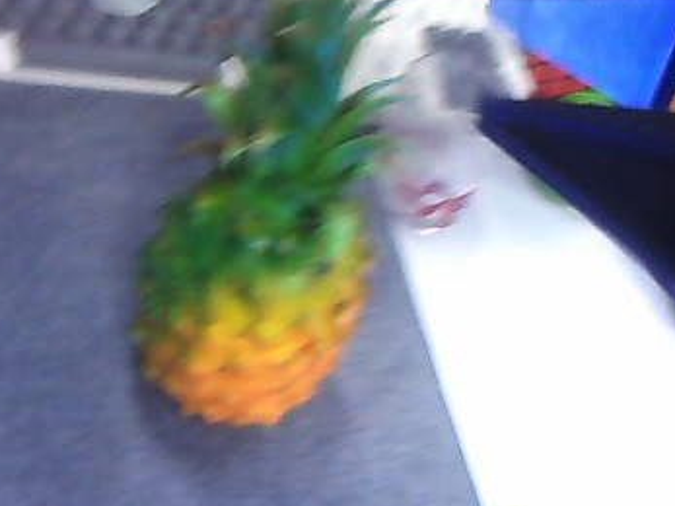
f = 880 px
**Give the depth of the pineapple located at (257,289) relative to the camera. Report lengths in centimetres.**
It's 36.4 cm away.

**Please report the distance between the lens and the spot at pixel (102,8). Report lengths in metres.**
Close to 0.585 m.

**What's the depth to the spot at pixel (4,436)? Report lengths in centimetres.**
About 40.0 cm from the camera.

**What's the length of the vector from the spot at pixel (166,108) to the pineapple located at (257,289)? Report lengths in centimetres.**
approx 23.3 cm

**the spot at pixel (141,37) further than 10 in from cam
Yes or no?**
yes

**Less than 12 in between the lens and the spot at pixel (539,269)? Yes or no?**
no

